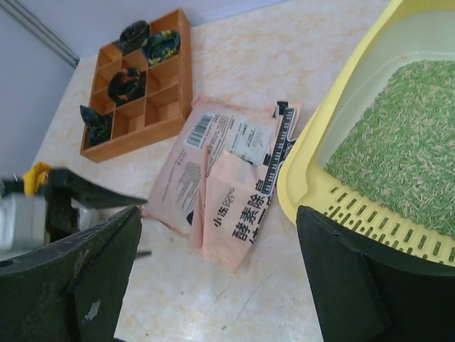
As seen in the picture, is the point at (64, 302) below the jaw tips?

Yes

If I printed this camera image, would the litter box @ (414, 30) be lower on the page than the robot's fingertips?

No

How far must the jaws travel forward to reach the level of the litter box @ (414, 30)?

~0.320 m

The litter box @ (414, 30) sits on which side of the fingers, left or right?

Right

